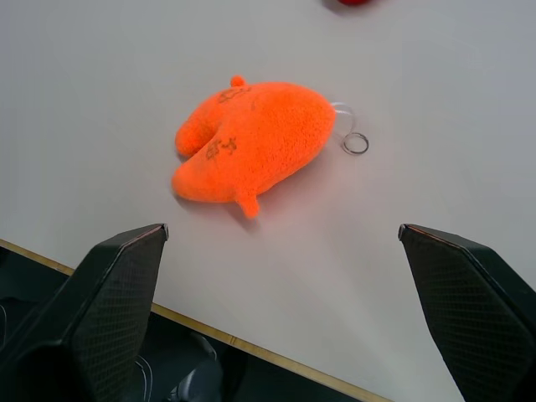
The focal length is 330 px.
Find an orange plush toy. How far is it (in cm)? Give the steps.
Location: (252, 134)
Opposite edges: (189, 199), (301, 87)
Size in pixels = sqrt((301 - 189)**2 + (199 - 87)**2) = 158 px
Physical size ~ 10.3 cm
Depth = focal length * physical size / size in pixels = 330 * 10.3 / 158 = 21.5 cm
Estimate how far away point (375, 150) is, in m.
0.239
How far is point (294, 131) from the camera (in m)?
0.198
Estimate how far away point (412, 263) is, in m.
0.098
